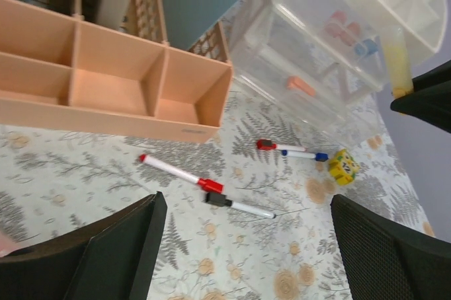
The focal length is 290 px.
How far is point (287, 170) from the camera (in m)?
0.46
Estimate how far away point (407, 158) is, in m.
0.76
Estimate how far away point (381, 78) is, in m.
0.46
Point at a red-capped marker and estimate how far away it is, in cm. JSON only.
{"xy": [209, 185], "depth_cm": 34.9}
